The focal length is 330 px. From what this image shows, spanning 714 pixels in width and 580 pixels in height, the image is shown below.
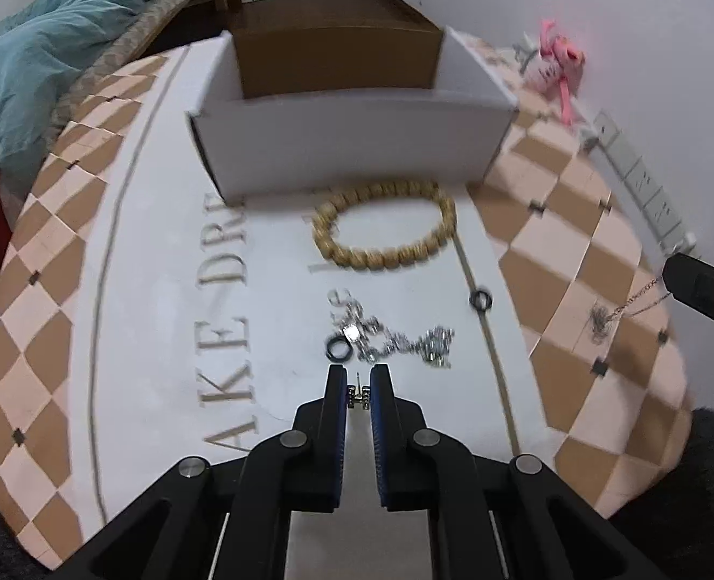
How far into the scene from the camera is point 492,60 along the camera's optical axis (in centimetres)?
32.3

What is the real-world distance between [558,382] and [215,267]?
20.7cm

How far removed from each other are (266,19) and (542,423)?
2089 millimetres

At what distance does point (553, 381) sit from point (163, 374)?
0.213m

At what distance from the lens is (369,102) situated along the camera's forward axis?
146 millimetres

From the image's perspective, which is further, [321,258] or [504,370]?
[321,258]

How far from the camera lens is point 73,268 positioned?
168 mm

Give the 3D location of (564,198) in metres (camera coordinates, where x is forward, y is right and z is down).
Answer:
(0.219, 0.166, -0.073)

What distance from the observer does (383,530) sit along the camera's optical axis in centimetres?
12.4

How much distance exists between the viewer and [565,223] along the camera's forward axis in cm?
20.7

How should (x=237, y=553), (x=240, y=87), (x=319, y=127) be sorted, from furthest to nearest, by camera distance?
(x=240, y=87) > (x=319, y=127) > (x=237, y=553)

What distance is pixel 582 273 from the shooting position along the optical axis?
0.190 m

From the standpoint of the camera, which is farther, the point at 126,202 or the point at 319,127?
the point at 126,202

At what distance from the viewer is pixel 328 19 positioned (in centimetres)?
135.3

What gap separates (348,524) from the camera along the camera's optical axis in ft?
0.407

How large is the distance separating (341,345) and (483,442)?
8.8 cm

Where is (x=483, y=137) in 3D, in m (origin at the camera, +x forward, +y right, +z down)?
(0.175, 0.077, -0.092)

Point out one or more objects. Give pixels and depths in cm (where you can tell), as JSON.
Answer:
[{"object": "small silver earring", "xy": [357, 397]}, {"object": "wooden bead bracelet", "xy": [384, 233]}, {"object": "white lettered mat", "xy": [224, 310], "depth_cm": 16.5}, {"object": "teal blanket", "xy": [25, 67]}, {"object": "silver chain necklace", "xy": [617, 311]}, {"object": "open white cardboard box", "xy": [348, 148], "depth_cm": 17.4}]
